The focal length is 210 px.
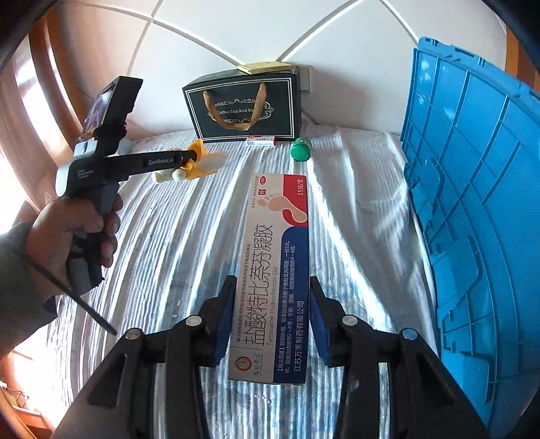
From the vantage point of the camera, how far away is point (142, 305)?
28.1cm

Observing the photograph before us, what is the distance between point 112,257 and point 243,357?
0.18 metres

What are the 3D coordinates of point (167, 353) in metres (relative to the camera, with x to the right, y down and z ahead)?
(-0.036, 0.044, 0.057)

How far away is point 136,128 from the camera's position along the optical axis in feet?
2.10

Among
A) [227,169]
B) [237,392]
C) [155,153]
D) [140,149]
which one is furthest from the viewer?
[140,149]

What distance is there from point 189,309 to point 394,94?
0.69 m

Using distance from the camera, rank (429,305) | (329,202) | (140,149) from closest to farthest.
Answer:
(429,305) < (329,202) < (140,149)

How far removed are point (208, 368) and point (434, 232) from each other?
338mm

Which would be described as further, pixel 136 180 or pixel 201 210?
pixel 136 180

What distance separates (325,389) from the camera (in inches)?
7.71

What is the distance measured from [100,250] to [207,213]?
0.23 meters

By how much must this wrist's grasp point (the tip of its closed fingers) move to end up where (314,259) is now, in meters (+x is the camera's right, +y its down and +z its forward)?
(0.066, 0.010, 0.174)

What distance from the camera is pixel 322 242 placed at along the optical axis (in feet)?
1.04

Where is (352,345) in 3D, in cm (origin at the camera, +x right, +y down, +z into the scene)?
(3.0, 4.2, 6.2)

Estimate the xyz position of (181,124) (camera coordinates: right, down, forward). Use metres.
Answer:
(-0.311, -0.368, 0.618)

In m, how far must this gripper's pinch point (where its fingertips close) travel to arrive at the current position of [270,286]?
0.02

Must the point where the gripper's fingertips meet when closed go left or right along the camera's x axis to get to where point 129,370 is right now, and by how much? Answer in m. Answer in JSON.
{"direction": "left", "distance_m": 0.048}

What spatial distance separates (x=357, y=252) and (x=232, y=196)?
9.84 inches

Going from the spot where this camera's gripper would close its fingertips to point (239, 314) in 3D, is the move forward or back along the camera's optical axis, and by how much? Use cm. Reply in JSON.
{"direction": "back", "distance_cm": 3.0}

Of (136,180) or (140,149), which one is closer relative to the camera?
(136,180)

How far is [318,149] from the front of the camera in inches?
18.17

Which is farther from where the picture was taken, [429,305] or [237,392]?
[429,305]

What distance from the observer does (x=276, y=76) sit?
0.35m

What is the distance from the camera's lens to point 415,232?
0.30 meters

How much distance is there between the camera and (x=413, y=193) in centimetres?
32.2

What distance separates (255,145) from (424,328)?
1.697 feet

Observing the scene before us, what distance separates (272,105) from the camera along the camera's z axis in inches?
16.41
